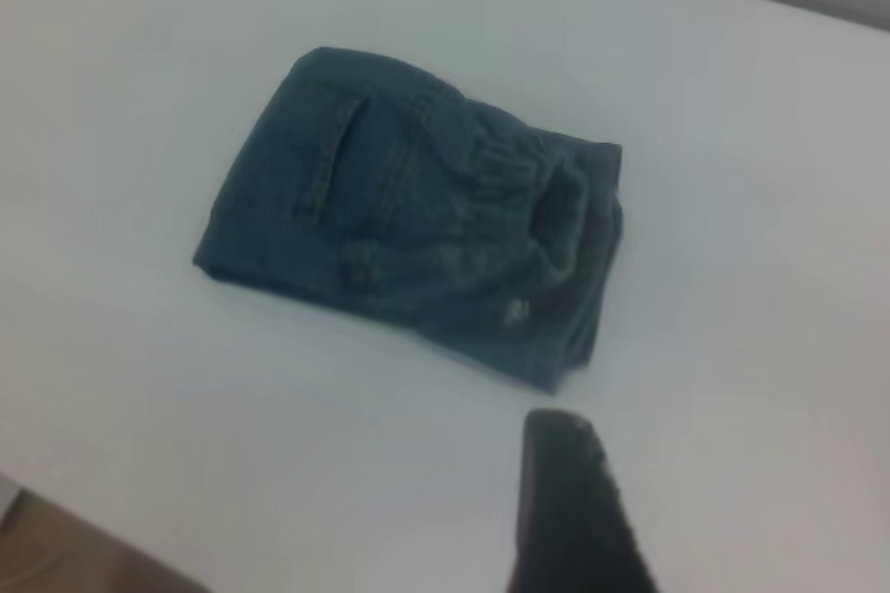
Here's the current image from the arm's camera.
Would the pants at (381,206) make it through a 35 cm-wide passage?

Yep.

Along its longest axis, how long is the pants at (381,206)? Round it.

Maybe 27 cm.

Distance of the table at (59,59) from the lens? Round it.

Looks like 83 cm.

